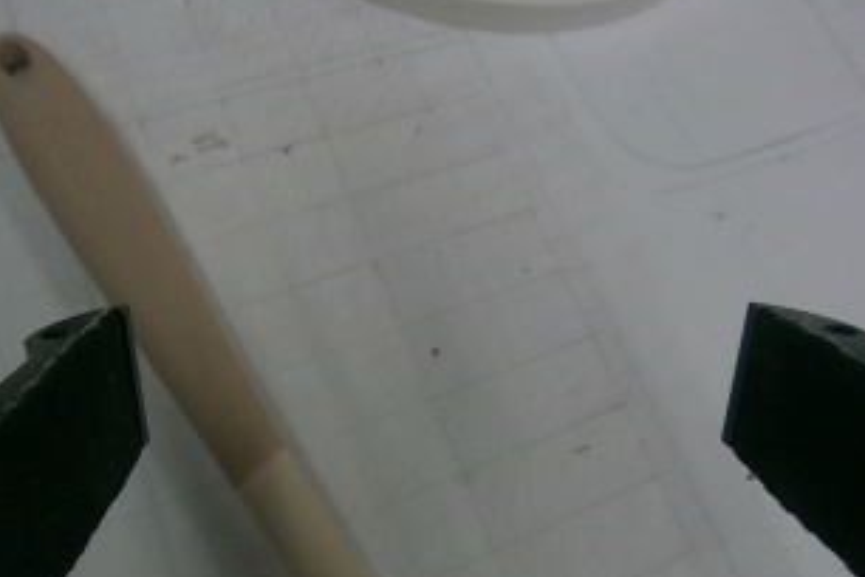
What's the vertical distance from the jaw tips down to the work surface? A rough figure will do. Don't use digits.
Four centimetres.
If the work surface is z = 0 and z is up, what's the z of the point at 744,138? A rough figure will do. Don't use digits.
Zero centimetres.
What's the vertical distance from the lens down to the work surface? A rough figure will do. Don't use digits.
Fifteen centimetres.
